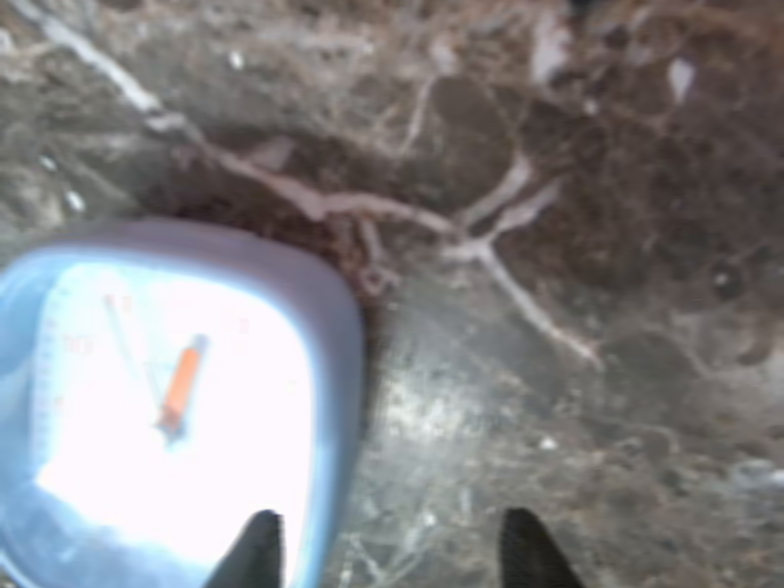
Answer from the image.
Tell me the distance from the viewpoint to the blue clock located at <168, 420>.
12.6 centimeters
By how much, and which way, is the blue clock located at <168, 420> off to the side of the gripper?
5.5 centimeters to the left
